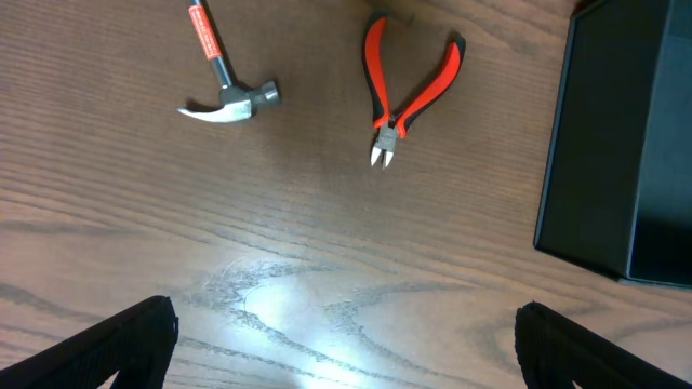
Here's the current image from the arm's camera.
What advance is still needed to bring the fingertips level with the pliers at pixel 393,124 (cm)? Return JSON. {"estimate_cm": 17.4}
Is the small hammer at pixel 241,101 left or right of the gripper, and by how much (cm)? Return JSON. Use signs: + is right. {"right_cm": -7.1}
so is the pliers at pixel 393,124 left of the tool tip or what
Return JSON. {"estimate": false}
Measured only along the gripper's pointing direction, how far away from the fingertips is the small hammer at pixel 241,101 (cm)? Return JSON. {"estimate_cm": 16.5}
